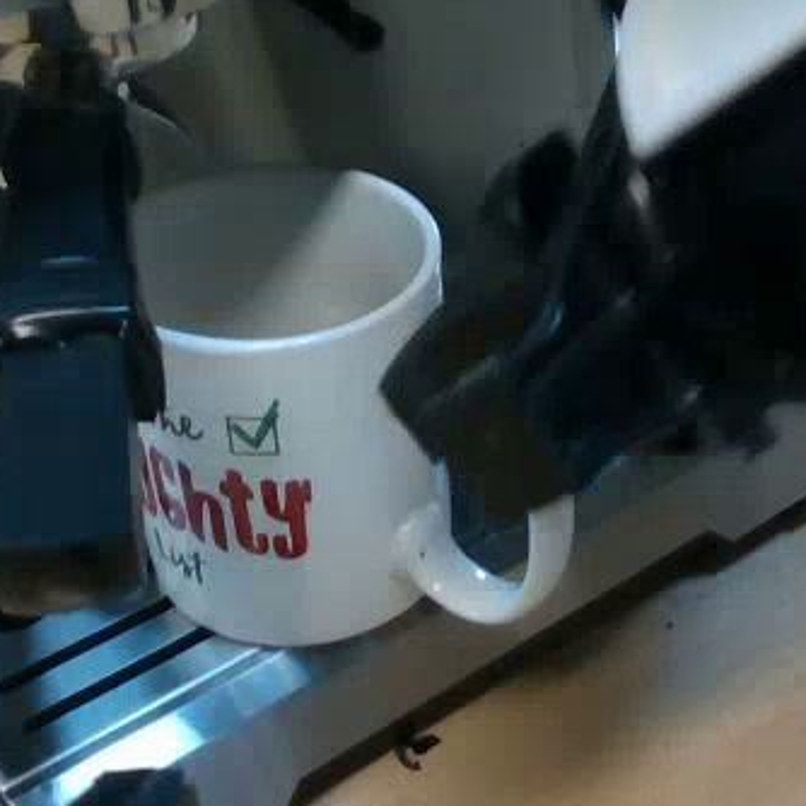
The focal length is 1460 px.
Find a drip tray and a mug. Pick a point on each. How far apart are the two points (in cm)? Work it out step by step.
Drip tray: at (114, 688), depth ≈ 36.0 cm
Mug: at (288, 375), depth ≈ 31.1 cm
Difference across the image ≈ 8.8 cm
Depth difference = 36.0 - 31.1 = 4.9 cm
Distance = sqrt(difference across the image^2 + depth difference^2) = sqrt(8.8^2 + 4.9^2) = 10.1 cm
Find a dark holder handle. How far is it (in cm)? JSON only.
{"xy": [61, 375], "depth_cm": 22.5}
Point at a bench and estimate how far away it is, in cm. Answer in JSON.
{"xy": [766, 713], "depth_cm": 43.2}
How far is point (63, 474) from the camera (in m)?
0.21
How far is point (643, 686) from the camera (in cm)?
43.8
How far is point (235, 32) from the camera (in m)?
0.40
